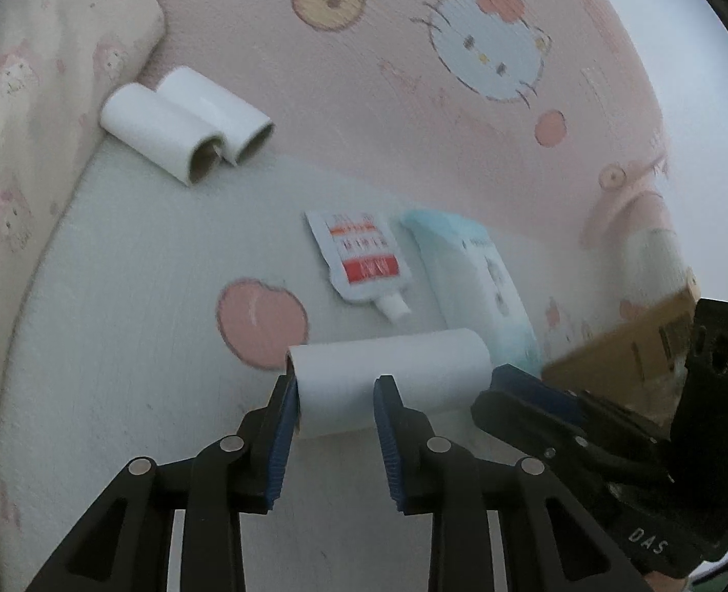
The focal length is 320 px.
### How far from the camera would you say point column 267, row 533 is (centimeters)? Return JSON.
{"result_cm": 12.3}

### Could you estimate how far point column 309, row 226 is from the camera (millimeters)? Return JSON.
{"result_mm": 227}

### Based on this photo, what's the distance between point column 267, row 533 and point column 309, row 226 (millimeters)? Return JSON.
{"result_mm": 203}

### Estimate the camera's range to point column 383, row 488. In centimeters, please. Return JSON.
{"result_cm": 16.7}

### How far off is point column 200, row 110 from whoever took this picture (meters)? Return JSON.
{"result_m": 0.180}

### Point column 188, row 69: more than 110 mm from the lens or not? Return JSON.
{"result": true}

